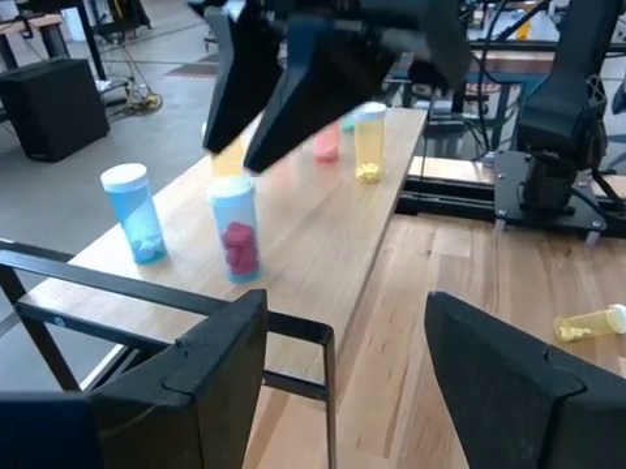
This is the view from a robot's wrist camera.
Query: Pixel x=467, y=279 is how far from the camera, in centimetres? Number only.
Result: 45.7
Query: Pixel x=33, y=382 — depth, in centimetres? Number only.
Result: 133.8
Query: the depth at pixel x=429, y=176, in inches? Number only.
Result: 24.3
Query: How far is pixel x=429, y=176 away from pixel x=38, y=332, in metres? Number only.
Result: 0.514
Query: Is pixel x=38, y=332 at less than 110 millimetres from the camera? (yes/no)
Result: no
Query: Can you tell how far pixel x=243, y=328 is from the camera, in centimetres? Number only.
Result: 8.0
